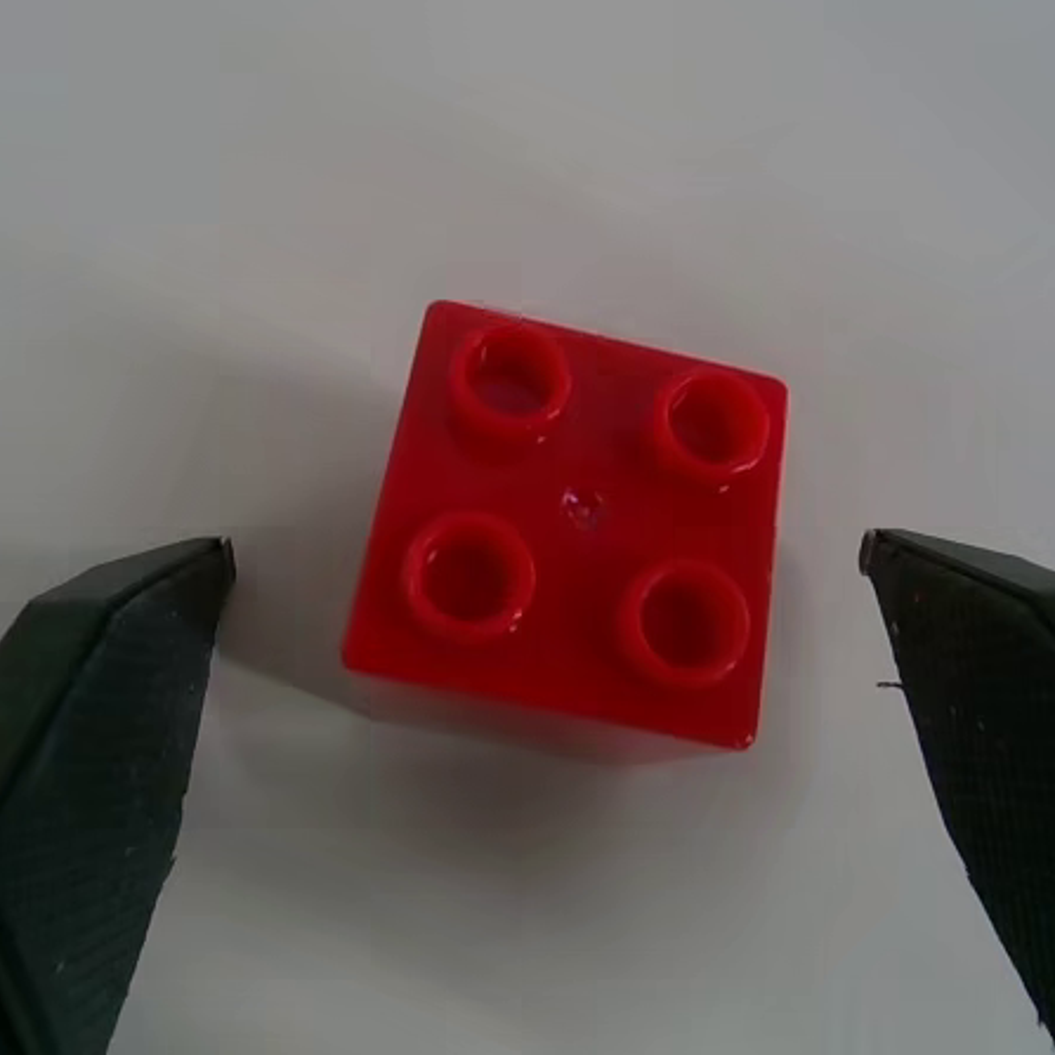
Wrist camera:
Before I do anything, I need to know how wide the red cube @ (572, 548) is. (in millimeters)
37 mm

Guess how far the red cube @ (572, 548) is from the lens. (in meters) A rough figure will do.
0.09 m

